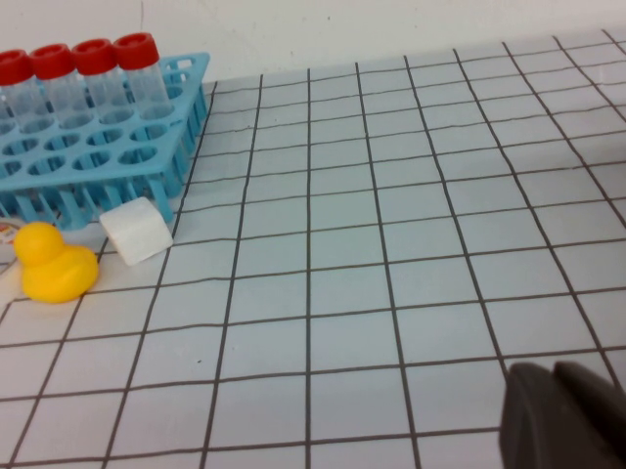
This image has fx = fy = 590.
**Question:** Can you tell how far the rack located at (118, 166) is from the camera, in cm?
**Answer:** 33.4cm

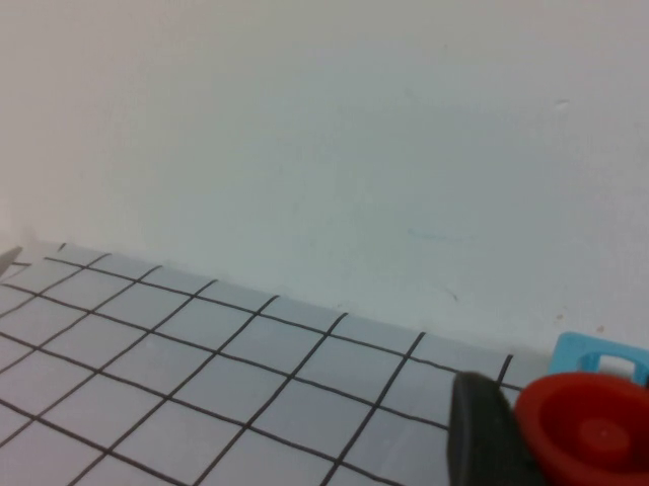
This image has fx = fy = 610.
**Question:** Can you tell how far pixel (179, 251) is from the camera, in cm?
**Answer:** 39.8cm

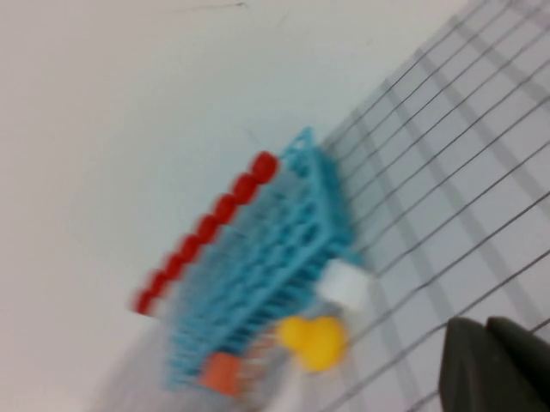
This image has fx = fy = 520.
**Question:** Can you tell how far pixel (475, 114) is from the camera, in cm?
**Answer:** 37.6cm

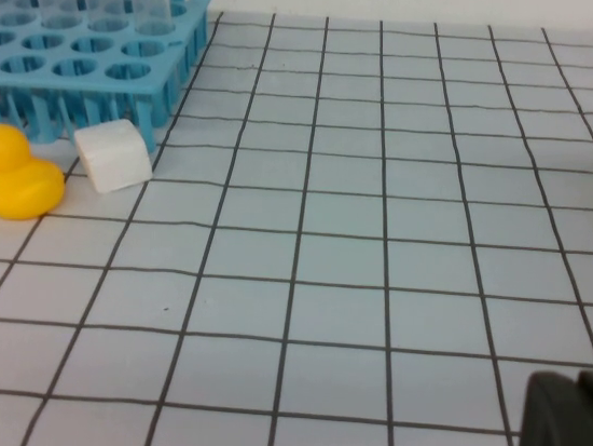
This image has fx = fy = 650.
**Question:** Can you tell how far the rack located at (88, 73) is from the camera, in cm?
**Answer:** 35.1cm

